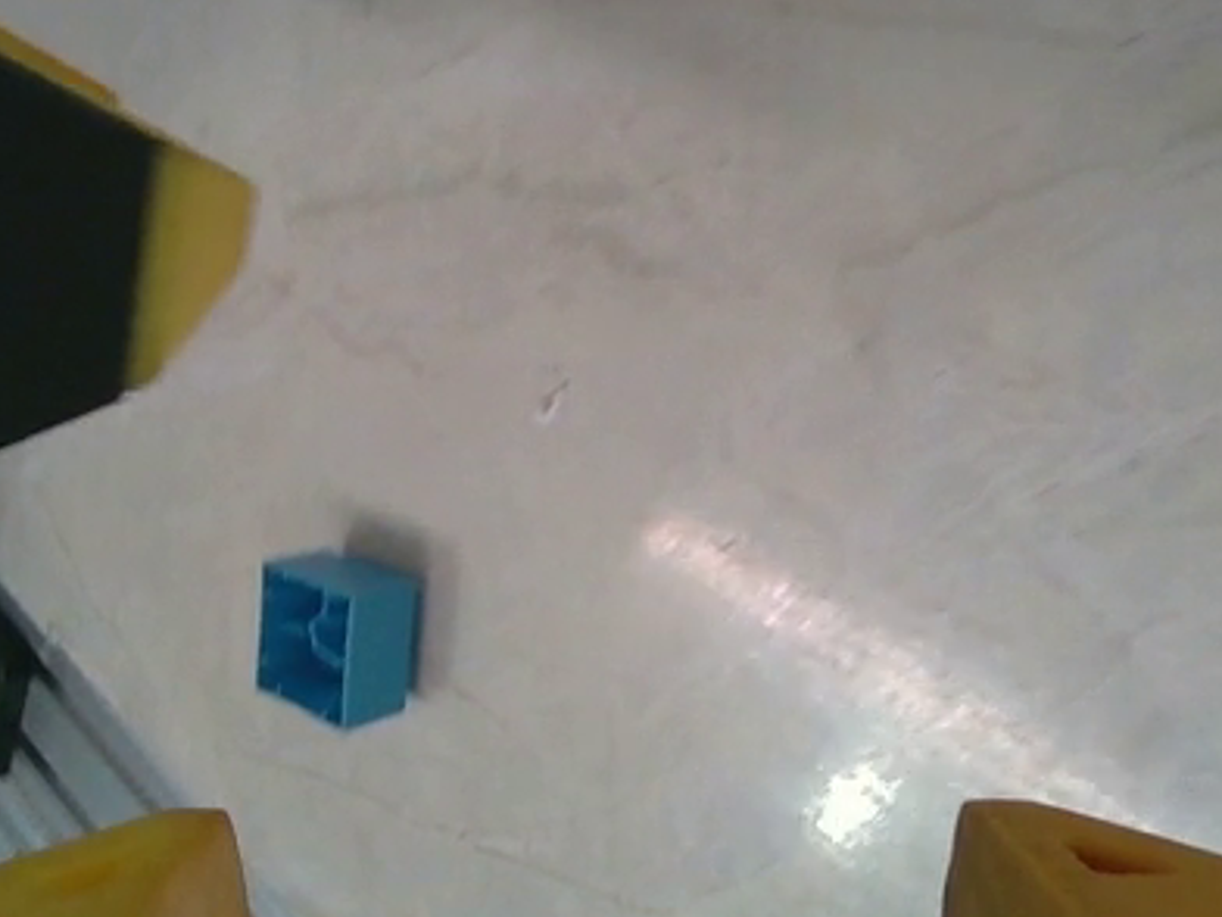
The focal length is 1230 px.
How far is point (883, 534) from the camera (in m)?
0.213
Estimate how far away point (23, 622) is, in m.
0.404
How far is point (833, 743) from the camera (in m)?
0.221
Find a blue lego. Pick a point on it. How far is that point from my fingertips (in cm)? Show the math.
Where the fingertips would meet: pixel (591, 874), depth ≈ 9.3 cm
Blue lego: pixel (341, 612), depth ≈ 28.0 cm
Ahead = object depth - fingertip depth = 28.0 - 9.3 = 18.7 cm
Right of the fingertips ≈ -5.4 cm
Down from the fingertips ≈ 1.1 cm
Distance = √(ahead² + right² + down²) = √(18.7² + (-5.4)² + 1.1²) = 19.5 cm
